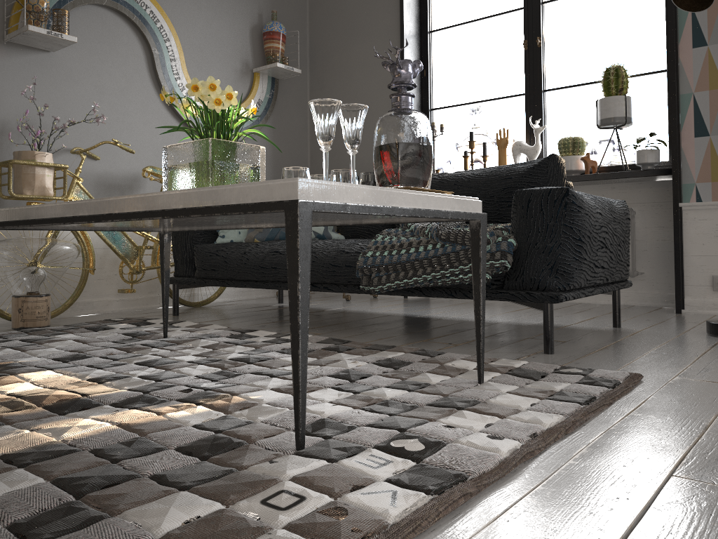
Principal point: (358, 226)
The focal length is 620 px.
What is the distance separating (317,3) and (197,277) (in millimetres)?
2793

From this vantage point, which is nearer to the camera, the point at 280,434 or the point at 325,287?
the point at 280,434

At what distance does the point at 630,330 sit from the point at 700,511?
1937 mm

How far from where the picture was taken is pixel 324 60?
198 inches

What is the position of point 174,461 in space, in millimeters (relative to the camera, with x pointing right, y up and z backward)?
(-314, -397, -1053)

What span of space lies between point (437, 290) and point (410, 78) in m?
0.99

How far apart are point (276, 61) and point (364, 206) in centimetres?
361

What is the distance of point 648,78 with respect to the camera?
32417 mm

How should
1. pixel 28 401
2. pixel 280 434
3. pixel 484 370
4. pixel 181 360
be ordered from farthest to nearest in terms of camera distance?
pixel 181 360, pixel 484 370, pixel 28 401, pixel 280 434

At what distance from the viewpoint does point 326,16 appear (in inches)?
198

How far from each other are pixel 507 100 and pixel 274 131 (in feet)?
113

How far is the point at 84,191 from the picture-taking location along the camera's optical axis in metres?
3.40

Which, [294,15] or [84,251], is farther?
[294,15]

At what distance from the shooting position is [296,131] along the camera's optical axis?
16.4 feet

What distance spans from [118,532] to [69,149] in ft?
10.5

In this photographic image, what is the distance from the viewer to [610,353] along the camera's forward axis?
85.2 inches

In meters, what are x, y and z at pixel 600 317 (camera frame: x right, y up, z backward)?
(1.24, -0.46, -3.19)

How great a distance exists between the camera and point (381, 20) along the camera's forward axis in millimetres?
4682

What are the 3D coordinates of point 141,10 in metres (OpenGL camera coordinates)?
(-1.36, 1.35, -3.89)

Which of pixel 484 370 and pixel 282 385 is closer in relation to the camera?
pixel 282 385

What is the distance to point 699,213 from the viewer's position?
3335 millimetres

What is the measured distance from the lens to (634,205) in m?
3.81

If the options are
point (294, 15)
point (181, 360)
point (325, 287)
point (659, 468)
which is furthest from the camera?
point (294, 15)
